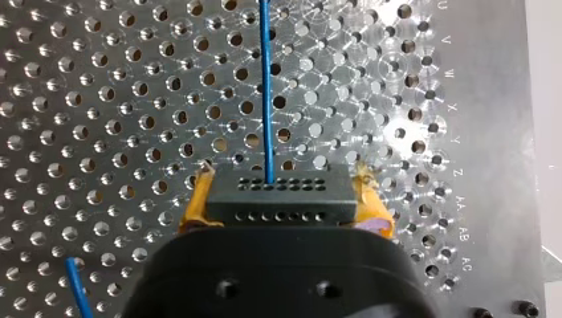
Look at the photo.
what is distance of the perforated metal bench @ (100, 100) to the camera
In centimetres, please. 23.6
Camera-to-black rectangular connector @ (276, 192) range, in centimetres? 11.1
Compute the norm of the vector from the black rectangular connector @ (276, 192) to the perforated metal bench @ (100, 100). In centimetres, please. 17.0
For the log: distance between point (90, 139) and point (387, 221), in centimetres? 19.5
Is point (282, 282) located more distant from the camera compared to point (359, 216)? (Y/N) N
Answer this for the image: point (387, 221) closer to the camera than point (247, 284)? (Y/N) N
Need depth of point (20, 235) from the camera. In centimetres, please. 24.7
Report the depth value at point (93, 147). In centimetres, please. 24.0
